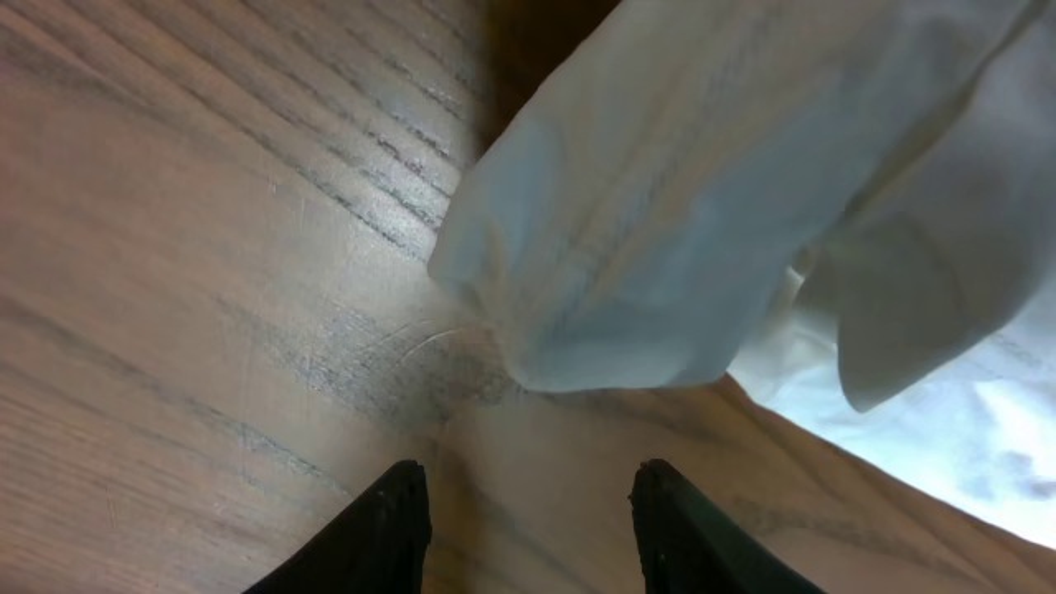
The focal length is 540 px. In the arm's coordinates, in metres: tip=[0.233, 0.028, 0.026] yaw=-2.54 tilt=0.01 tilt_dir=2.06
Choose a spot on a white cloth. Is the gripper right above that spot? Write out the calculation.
White cloth: at (753, 203)
Going straight down, the gripper lands at: (528, 360)
Gap right in the picture ≈ 0.028 m
Gap up in the picture ≈ 0.053 m
Picture right, in the arm's axes = (cos(yaw), sin(yaw)) = (cos(-2.54), sin(-2.54)) = (-0.824, -0.566)
Picture up, in the arm's axes = (-sin(yaw), cos(yaw)) = (0.566, -0.824)
Move = gap right × picture right + gap up × picture up = 0.028 × (-0.824, -0.566) + 0.053 × (0.566, -0.824) = (0.007, -0.060) m
New position = tip + move = (0.233, 0.028) + (0.007, -0.060) = (0.240, -0.032) m
Distance to move = √(0.007² + (-0.060)²) = 0.060 m
Lined up (within 0.02 m)? 0.060 ≥ 0.02, so no
